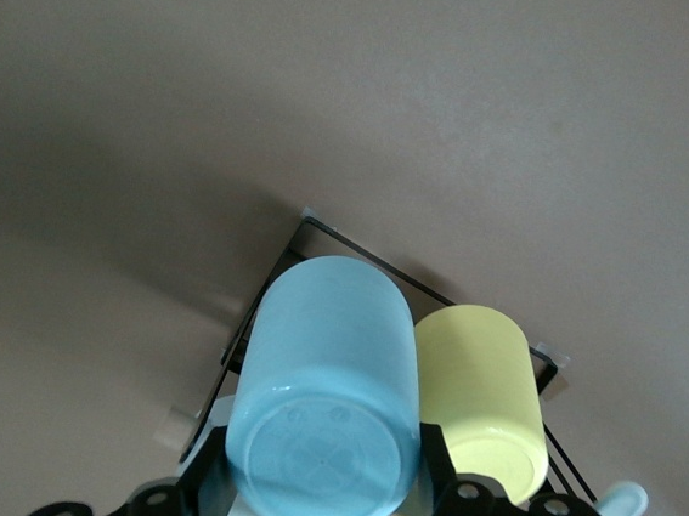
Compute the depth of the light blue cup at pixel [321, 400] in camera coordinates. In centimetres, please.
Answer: 12.9 centimetres
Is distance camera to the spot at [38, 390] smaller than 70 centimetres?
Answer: yes
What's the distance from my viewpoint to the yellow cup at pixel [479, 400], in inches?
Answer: 8.6 inches
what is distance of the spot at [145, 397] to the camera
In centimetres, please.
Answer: 37.6 centimetres
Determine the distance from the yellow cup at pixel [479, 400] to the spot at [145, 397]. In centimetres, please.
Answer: 27.6 centimetres
